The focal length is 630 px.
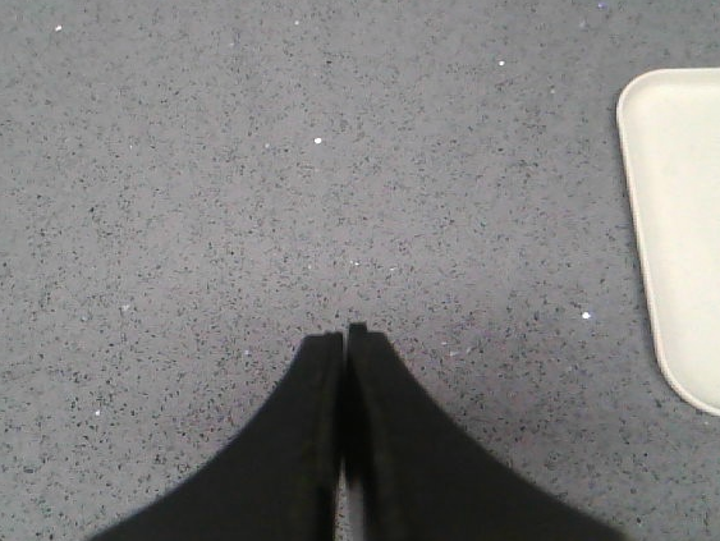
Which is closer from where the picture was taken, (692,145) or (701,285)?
(701,285)

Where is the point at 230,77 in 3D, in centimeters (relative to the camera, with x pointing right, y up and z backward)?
(-9.5, 14.2, -45.2)

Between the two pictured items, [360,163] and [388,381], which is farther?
[360,163]

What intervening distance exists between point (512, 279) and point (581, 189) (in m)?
0.076

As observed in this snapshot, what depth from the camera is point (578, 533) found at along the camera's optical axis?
0.210 ft

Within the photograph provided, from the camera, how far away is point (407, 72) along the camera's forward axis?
44.3 cm

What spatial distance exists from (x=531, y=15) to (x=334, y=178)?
0.192 m

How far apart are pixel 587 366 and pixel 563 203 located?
0.102 m

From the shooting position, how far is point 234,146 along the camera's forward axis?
1.411 ft

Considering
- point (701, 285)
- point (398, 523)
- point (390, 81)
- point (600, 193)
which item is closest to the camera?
point (398, 523)

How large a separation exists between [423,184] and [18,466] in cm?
29.3

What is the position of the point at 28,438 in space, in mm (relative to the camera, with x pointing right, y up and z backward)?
(-192, -97, -368)

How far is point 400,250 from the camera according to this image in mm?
395

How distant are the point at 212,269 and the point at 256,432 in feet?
1.062

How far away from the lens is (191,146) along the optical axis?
1.419 ft

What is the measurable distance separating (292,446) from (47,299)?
370 mm

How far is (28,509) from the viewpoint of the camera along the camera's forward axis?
0.354 metres

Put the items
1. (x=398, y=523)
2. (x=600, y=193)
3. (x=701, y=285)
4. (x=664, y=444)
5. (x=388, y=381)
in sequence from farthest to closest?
(x=600, y=193) > (x=701, y=285) > (x=664, y=444) > (x=388, y=381) > (x=398, y=523)

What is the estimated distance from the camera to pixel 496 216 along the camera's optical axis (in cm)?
39.8

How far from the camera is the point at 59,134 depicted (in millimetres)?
443

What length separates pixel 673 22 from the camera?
1.444 ft

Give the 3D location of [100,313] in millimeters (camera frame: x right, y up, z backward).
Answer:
(-162, -27, -393)
